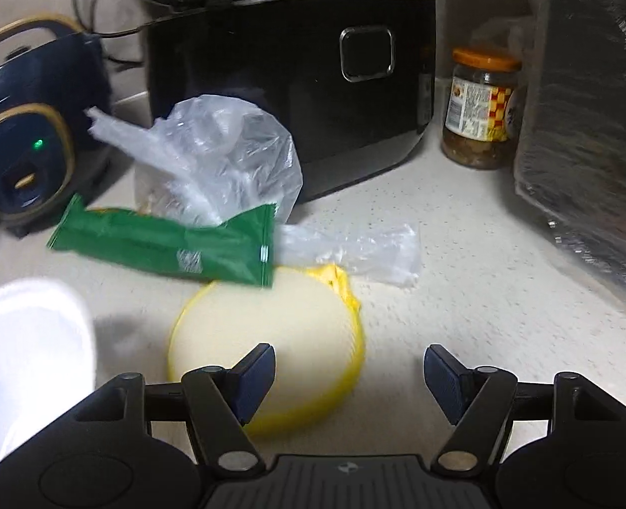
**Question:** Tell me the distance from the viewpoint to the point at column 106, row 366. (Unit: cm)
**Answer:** 20.2 centimetres.

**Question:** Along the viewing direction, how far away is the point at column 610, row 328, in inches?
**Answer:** 7.2 inches.

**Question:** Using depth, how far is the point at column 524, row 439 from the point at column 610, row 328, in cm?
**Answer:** 11.4 centimetres.

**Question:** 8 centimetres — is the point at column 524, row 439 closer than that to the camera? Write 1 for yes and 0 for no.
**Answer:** 0

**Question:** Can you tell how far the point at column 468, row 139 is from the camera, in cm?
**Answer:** 32.6 centimetres.

